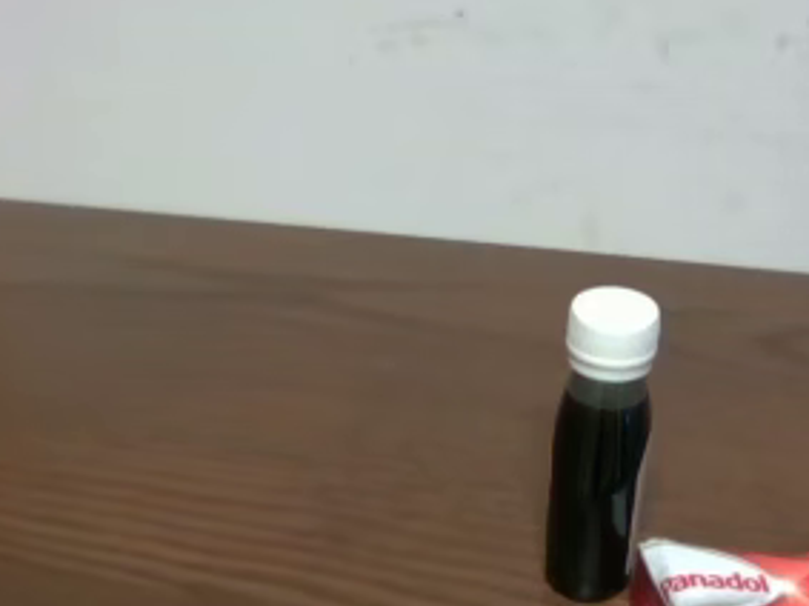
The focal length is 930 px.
I'm about to grab the white cap near (610, 313). How wide is it? Give it in inches. Answer: 1.2 inches.
